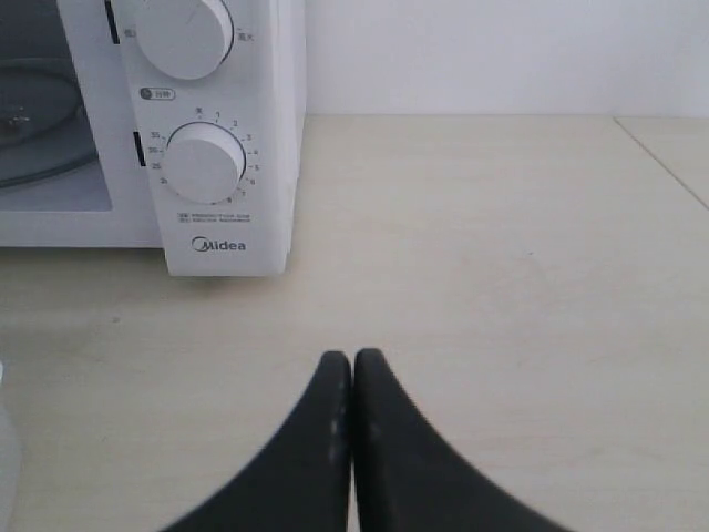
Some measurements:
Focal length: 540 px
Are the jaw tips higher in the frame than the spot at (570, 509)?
Yes.
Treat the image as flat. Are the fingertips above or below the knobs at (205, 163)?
Below.
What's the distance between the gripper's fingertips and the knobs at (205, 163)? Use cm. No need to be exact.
Approximately 23cm.
